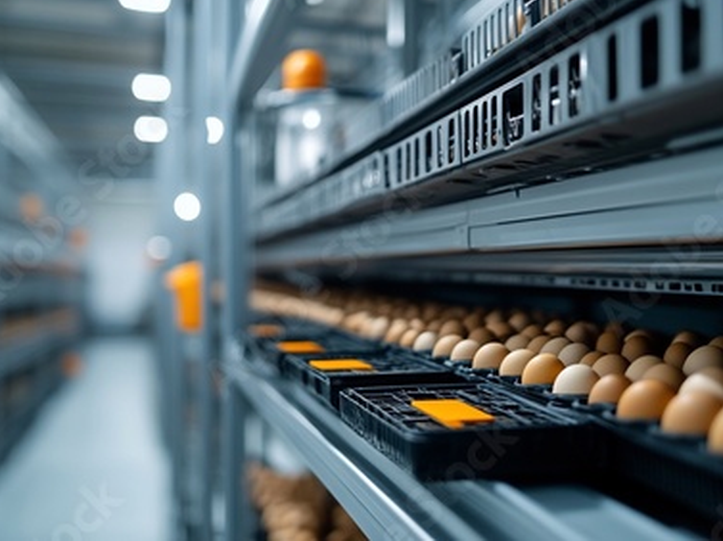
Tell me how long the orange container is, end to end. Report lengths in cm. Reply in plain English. I'd say 18.1 cm.
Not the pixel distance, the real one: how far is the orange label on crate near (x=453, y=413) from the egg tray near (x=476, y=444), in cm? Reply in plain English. Best guess: 5.7 cm.
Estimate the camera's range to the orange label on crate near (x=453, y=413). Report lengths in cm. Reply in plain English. It's roughly 69.2 cm from the lens.
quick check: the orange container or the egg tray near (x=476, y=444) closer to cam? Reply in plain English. The egg tray is nearer the lens.
